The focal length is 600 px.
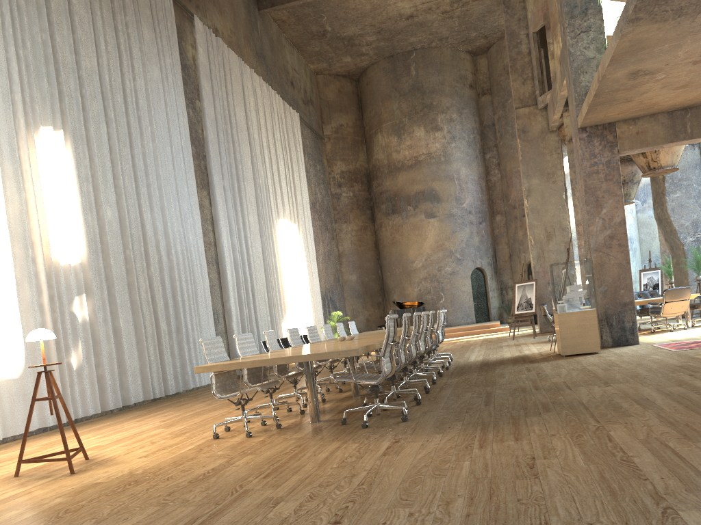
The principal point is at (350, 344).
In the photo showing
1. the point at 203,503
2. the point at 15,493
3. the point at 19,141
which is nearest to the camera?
the point at 203,503

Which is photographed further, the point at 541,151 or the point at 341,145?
the point at 341,145

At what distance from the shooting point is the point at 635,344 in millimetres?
10427

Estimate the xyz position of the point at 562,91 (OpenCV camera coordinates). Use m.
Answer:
(4.88, -5.82, 13.86)

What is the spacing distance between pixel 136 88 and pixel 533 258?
11.3 meters

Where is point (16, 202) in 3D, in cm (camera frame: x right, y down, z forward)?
(-453, -192, 815)

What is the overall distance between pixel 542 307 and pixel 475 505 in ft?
36.9

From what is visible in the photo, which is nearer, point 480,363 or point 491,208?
point 480,363

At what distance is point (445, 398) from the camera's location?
6886 mm

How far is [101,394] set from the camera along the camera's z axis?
9472mm

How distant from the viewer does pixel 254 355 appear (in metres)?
6.66

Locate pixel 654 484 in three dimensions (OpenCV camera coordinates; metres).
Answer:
(1.52, 0.70, 3.01)

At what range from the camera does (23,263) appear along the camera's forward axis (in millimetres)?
8161

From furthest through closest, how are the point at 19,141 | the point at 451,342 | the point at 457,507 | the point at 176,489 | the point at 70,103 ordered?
1. the point at 451,342
2. the point at 70,103
3. the point at 19,141
4. the point at 176,489
5. the point at 457,507

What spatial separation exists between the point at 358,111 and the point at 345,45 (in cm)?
366

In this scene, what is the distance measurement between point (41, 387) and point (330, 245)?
17.2 m

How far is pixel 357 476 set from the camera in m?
3.87

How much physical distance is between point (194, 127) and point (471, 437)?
11786 mm

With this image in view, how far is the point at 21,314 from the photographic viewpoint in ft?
26.5

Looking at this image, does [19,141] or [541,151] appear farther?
[541,151]

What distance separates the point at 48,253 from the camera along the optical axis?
8593 millimetres

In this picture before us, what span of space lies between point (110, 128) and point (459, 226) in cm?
1644

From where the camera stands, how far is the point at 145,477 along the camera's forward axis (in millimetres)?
4646
